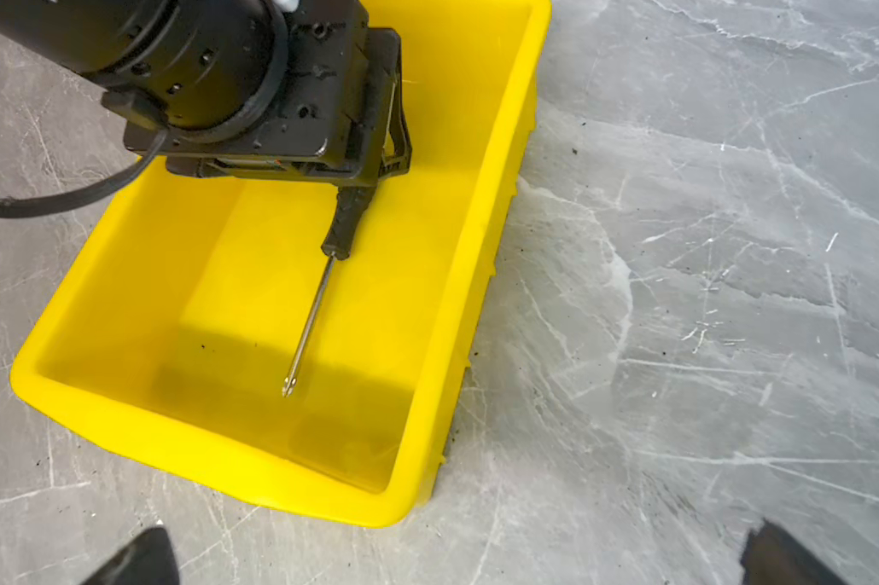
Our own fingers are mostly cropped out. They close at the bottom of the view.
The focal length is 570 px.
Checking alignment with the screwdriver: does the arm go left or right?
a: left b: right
a

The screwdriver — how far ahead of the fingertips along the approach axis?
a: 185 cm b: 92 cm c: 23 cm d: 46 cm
c

